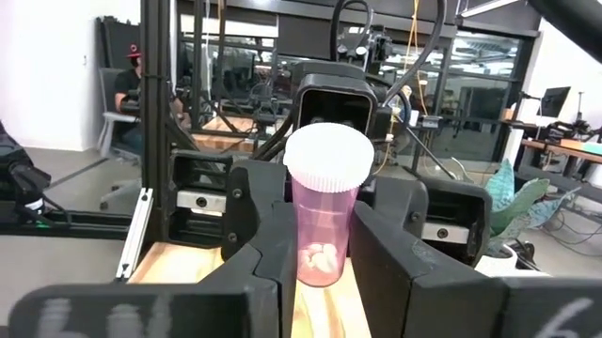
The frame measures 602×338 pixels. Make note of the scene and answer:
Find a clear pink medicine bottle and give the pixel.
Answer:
[324,221]

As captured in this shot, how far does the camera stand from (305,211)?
0.089 metres

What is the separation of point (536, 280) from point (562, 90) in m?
4.403

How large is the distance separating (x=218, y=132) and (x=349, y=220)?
5.222ft

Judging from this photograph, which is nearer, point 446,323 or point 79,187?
point 446,323

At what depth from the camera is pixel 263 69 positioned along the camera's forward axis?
3858 millimetres

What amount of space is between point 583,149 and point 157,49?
361.5 centimetres

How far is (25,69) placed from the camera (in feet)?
11.181

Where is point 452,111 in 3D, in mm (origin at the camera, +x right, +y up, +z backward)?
(2338, 851, -4639)

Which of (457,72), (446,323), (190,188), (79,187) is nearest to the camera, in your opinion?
(446,323)

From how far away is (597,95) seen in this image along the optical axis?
303.6cm

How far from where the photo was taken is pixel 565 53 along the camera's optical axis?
3.799 metres

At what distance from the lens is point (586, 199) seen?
9.988 feet

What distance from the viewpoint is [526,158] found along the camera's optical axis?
3552 millimetres

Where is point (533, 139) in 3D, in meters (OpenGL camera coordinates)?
(2.645, 0.313, -3.420)

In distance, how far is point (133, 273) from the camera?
1.569 feet

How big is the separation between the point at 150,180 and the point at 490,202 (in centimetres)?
51.3

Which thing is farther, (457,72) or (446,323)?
(457,72)
